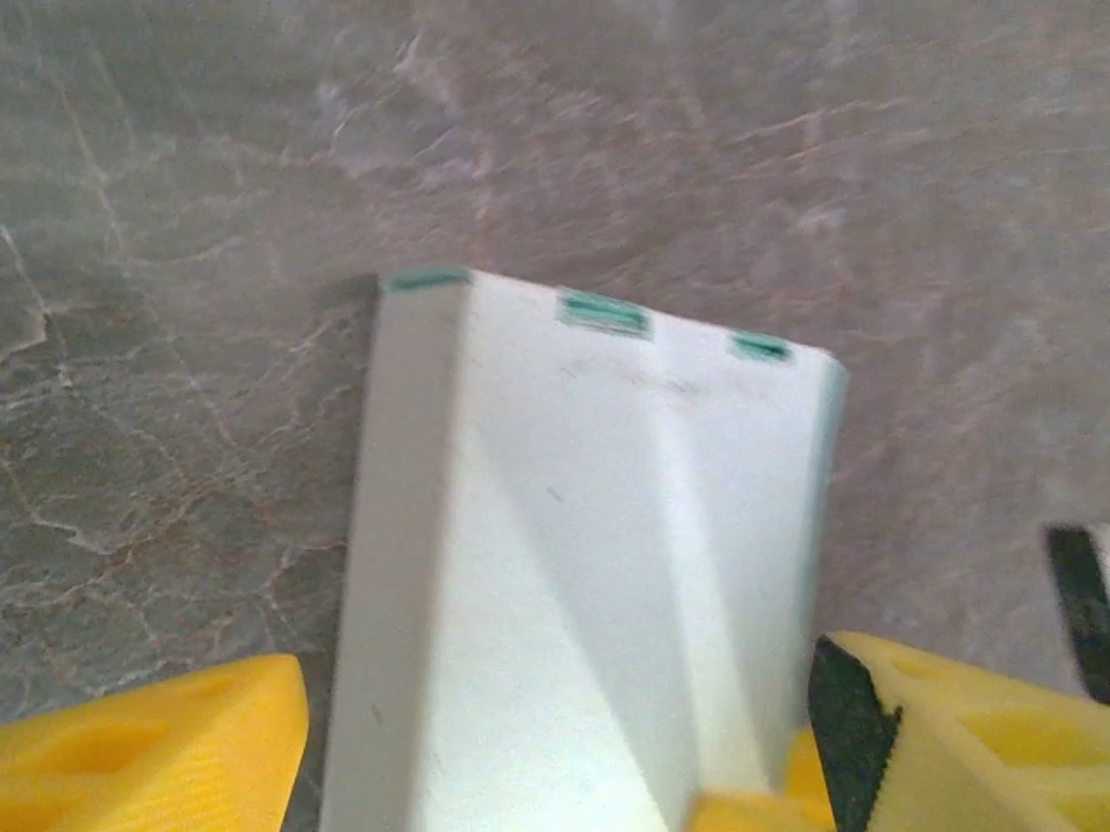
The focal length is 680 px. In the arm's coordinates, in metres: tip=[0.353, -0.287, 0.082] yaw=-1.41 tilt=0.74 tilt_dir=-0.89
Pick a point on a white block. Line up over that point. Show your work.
White block: pixel (580, 598)
Going straight down, the gripper lands at: (459, 612)
Error right in the image ≈ 0.025 m
Error up in the image ≈ -0.003 m
Image right, in the arm's axes = (cos(yaw), sin(yaw)) = (cos(-1.41), sin(-1.41)) = (0.160, -0.987)
Image up, in the arm's axes = (-sin(yaw), cos(yaw)) = (0.987, 0.160)
Move = error right * image right + error up * image up = 0.025 * (0.160, -0.987) + (-0.003) * (0.987, 0.160) = (0.001, -0.025) m
New position = tip + move = (0.353, -0.287) + (0.001, -0.025) = (0.354, -0.312) m
Distance to move = sqrt(0.001^2 + (-0.025)^2) = 0.025 m
Already lined up (within 0.02 m)? 0.025 >= 0.02, so no
